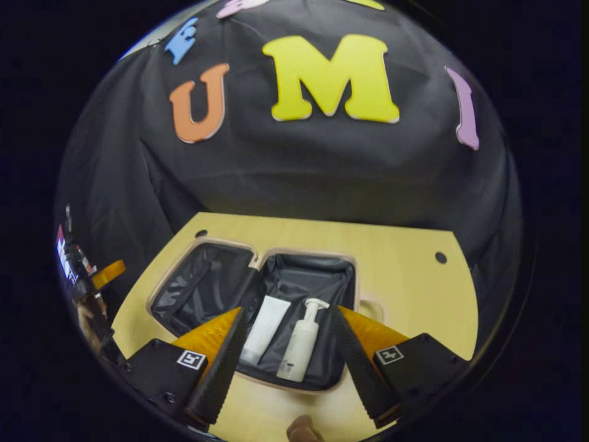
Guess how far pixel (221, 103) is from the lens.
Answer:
around 49.5 centimeters
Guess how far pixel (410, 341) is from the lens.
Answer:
around 6.9 centimeters
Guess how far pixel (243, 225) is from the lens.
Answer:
around 70.6 centimeters
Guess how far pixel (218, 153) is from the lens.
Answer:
around 61.7 centimeters
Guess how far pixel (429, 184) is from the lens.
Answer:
around 53.6 centimeters
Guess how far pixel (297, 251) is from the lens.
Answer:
around 49.0 centimeters
